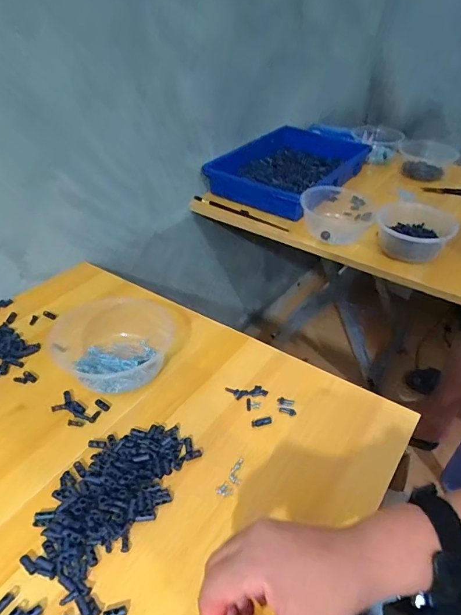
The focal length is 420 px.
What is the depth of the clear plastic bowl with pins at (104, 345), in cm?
52.2
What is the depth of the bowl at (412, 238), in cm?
71.9
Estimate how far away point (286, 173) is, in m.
0.83
